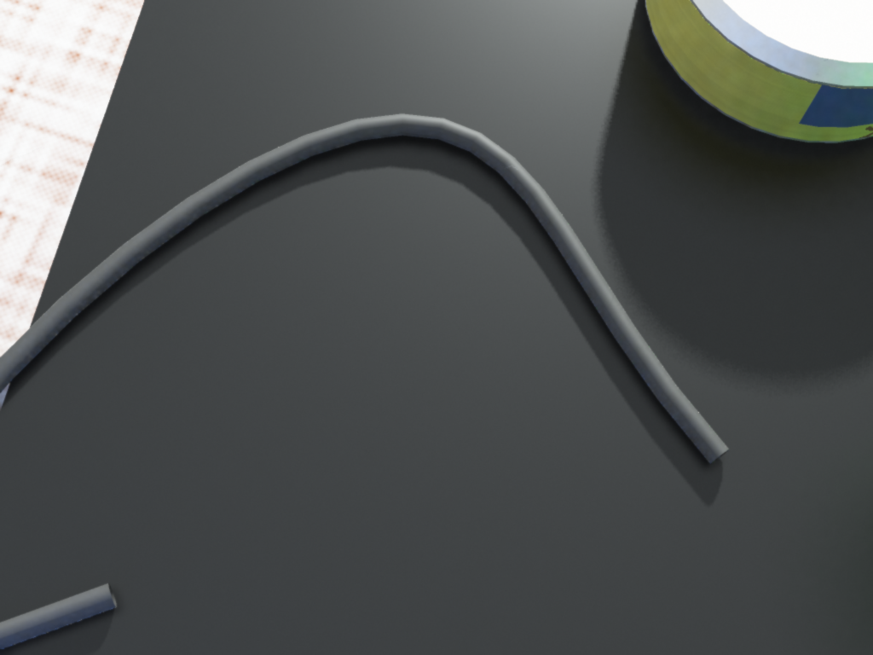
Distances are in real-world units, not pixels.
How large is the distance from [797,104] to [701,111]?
0.03m

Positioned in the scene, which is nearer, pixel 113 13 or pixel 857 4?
pixel 857 4

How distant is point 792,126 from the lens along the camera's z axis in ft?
1.10

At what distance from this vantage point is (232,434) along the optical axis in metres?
0.31

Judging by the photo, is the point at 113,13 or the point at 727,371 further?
the point at 113,13

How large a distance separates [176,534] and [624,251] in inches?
4.98

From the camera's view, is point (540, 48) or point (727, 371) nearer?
point (727, 371)

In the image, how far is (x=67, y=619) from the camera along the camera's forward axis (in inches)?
11.30

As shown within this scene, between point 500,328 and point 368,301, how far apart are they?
0.03 metres

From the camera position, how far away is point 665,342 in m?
0.32

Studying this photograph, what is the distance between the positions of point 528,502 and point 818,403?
2.92 inches

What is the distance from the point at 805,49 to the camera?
31.3 cm

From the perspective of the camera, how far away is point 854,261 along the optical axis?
0.33 m

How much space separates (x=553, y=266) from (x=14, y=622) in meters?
0.15

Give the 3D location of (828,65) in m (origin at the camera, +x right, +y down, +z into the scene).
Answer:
(0.091, -0.061, 0.313)

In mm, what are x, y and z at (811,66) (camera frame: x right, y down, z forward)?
(87, -61, 314)

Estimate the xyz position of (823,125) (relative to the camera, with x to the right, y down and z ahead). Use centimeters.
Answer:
(9.6, -5.0, 33.2)

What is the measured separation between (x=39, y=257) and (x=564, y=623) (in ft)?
0.50

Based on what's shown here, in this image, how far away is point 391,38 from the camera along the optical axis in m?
0.35

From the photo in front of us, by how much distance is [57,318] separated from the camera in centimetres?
31.1

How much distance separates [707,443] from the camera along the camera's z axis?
1.011ft
